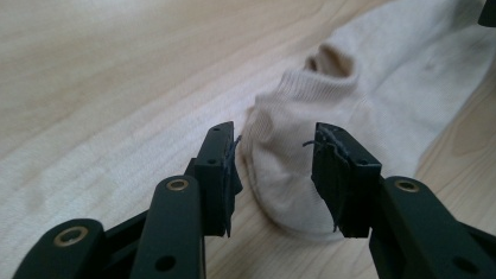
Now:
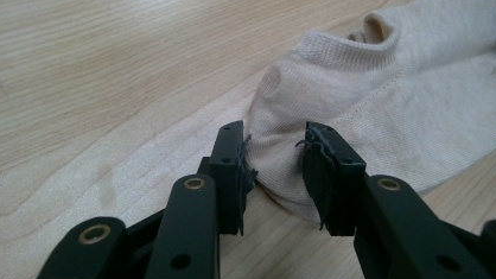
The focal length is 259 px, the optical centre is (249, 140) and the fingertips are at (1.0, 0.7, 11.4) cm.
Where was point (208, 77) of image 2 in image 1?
[145, 79]
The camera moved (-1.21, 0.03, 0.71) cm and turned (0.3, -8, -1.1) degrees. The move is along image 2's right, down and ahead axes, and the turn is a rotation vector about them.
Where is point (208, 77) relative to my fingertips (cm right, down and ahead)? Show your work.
Match in image 1: (145, 79)
Lens distortion: small
Without the rotation = (145, 79) rotated by (-0.3, 8, 1.1) degrees = (186, 82)
Parallax in x = 186 − 208 = -22 px
Pixels from centre = 186 − 249 = -63 px
Depth = (focal length × move right − pixels from centre × move ahead) ÷ parallax = (259 × (-1.21) − (-63) × 0.71) ÷ (-22) = (-313.39 − (-44.73)) ÷ (-22) = -268.66 ÷ (-22) = 12.2 cm
Right of the camera = (x − centre x) × depth ÷ focal length = (208 − 249) × 12.2 ÷ 259 = -1.9 cm
Down from the camera = (y − centre y) × depth ÷ focal length = (77 − 140) × 12.2 ÷ 259 = -3.0 cm
Offset = (right, down, depth) − fingertips = (-1.9, -3.0, 12.2) − (1.0, 0.7, 11.4) = (-2.9, -3.7, 0.8) cm
Would the fingertips close on that exact spot? no
